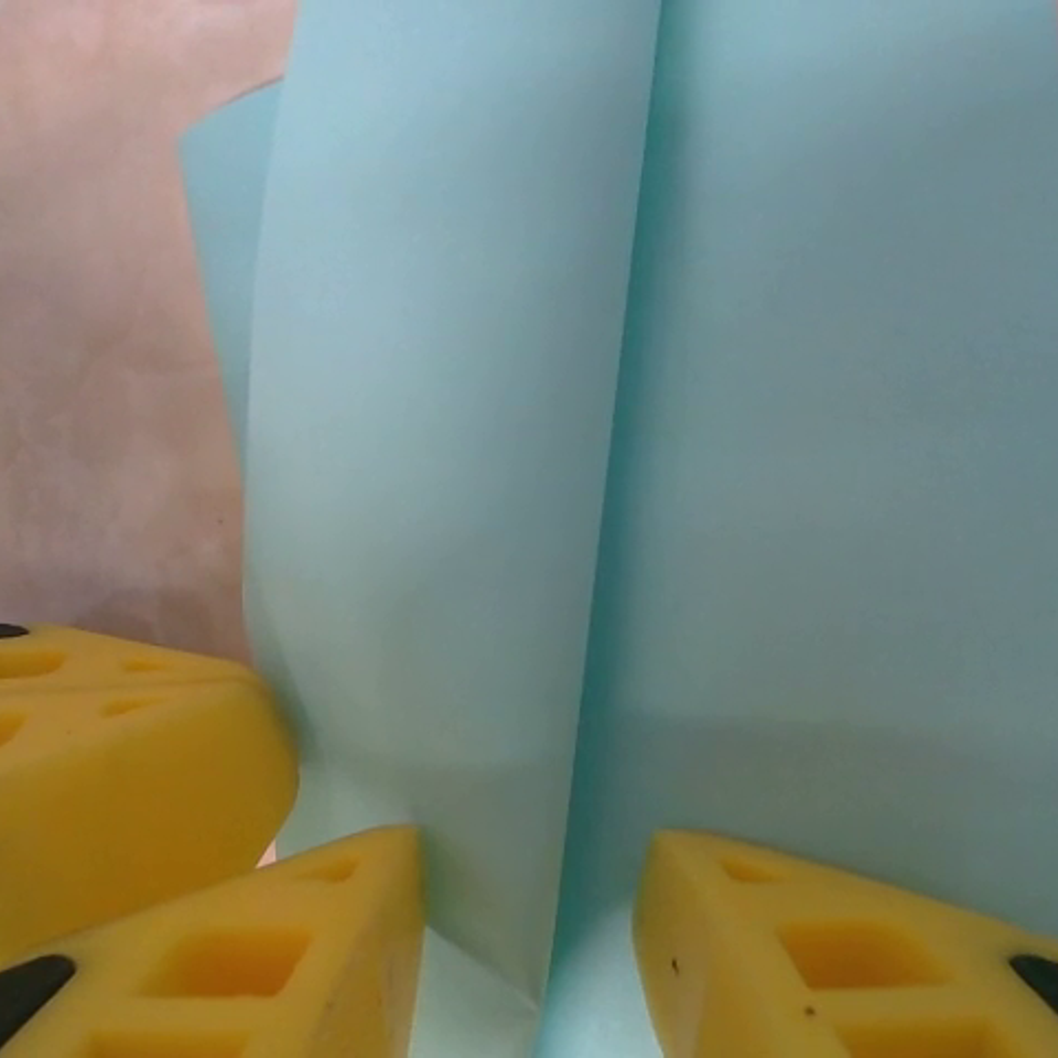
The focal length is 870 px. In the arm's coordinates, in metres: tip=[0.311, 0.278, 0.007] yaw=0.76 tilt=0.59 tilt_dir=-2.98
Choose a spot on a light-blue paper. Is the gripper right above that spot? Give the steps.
Light-blue paper: pixel (845, 638)
Spot straight below the gripper: (546, 865)
Error right in the picture ≈ 0.030 m
Error up in the picture ≈ 0.028 m
Picture right, in the arm's axes = (cos(yaw), sin(yaw)) = (cos(0.76), sin(0.76)) = (0.725, 0.689)
Picture up, in the arm's axes = (-sin(yaw), cos(yaw)) = (-0.689, 0.725)
Move = error right × picture right + error up × picture up = 0.030 × (0.725, 0.689) + 0.028 × (-0.689, 0.725) = (0.002, 0.041) m
Goal = tip + move = (0.311, 0.278) + (0.002, 0.041) = (0.313, 0.319) m
Length of the move = √(0.002² + 0.041²) = 0.041 m
Lined up (within 0.02 m)? 0.041 ≥ 0.02, so no
